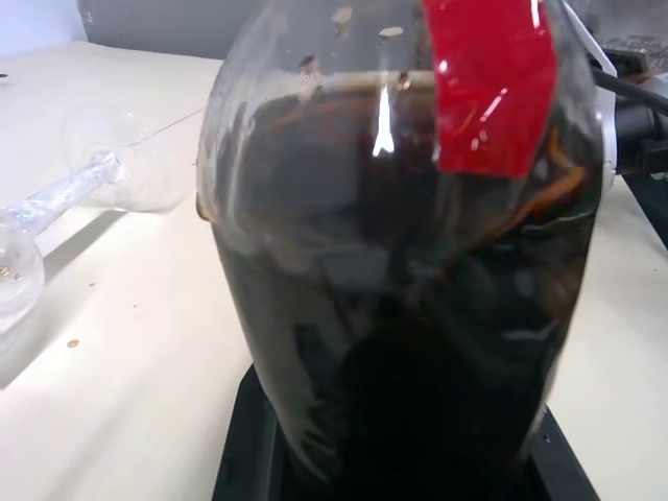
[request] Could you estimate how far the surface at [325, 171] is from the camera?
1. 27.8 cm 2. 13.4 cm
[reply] 2
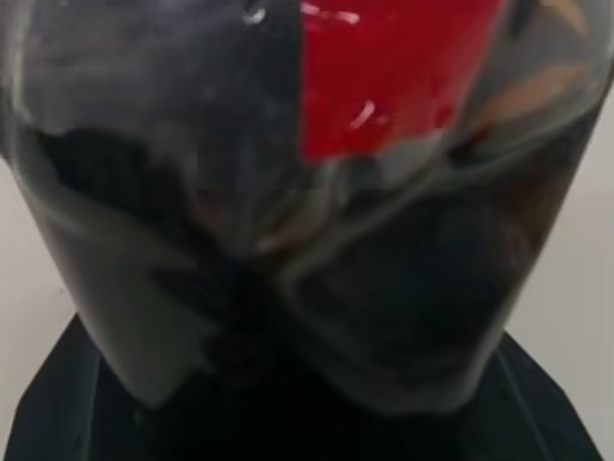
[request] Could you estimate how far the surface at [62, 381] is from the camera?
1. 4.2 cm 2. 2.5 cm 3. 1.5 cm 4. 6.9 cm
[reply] 4
